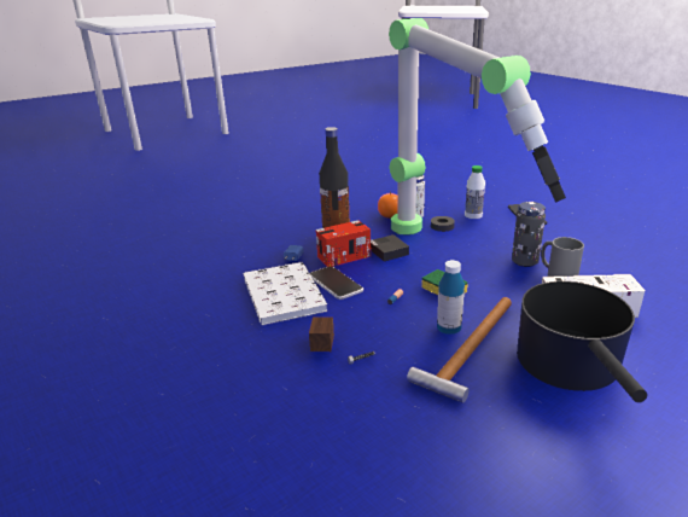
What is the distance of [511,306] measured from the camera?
122.4 cm

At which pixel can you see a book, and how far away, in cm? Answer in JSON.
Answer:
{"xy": [284, 292], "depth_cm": 128.2}

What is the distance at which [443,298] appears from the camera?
1.110m

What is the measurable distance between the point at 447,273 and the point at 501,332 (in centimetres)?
17.8

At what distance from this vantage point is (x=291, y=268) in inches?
54.45

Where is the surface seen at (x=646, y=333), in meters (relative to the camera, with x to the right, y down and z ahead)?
(0.623, 0.155, 1.107)

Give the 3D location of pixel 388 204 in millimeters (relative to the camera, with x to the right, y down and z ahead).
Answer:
(129, -156, 1637)

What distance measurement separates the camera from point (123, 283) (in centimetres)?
138.9

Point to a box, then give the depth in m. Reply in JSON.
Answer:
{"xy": [389, 248], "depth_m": 1.443}

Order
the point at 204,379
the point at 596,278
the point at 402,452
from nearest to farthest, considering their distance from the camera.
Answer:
the point at 402,452 < the point at 204,379 < the point at 596,278

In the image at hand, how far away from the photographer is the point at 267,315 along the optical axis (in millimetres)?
1201

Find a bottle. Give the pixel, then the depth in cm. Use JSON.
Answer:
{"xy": [474, 193], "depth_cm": 162.3}

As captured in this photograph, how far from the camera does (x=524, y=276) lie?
1341 mm

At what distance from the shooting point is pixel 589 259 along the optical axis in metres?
1.405

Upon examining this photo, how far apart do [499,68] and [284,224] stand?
0.798 m

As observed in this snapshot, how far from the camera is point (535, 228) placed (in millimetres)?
1327

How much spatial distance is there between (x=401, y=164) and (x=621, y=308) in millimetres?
686

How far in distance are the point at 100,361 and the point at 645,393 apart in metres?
0.956

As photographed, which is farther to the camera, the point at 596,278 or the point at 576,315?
the point at 596,278

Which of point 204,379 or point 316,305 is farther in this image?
point 316,305
